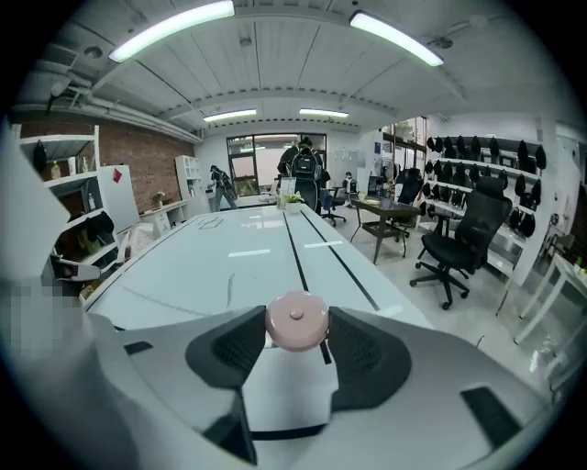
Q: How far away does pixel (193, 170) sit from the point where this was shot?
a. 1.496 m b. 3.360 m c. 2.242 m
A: b
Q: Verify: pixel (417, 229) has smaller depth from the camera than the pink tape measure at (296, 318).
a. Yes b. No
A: b
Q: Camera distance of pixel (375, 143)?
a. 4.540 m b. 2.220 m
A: a
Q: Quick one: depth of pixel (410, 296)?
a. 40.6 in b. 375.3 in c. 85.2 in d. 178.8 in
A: a
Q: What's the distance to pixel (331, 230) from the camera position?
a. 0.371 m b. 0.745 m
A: a
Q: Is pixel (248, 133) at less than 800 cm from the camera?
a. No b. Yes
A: b
